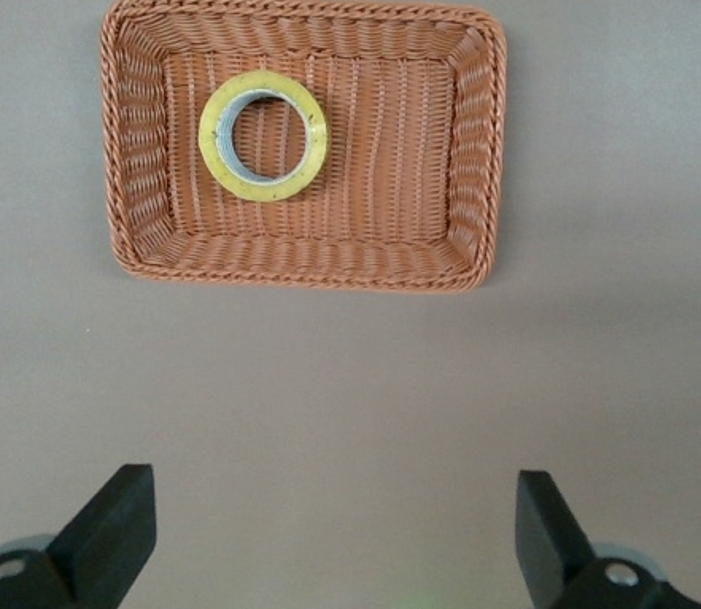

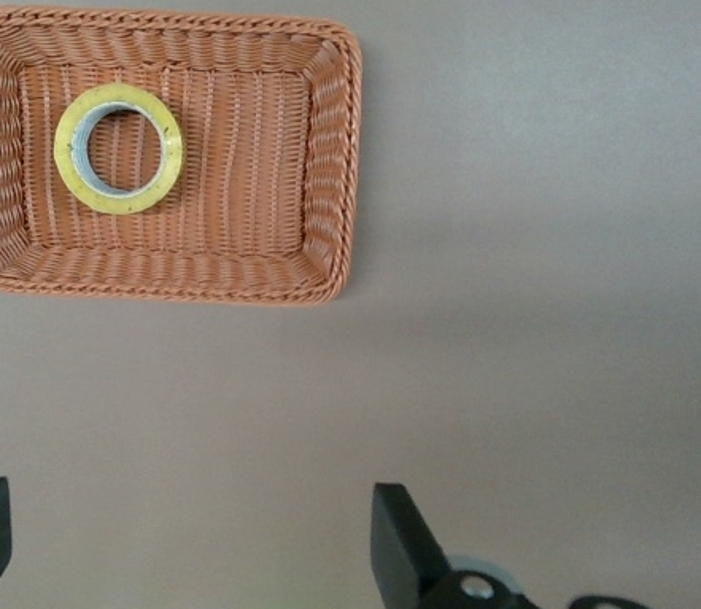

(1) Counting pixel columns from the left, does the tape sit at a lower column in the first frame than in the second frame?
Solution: no
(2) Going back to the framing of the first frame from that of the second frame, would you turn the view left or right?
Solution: left
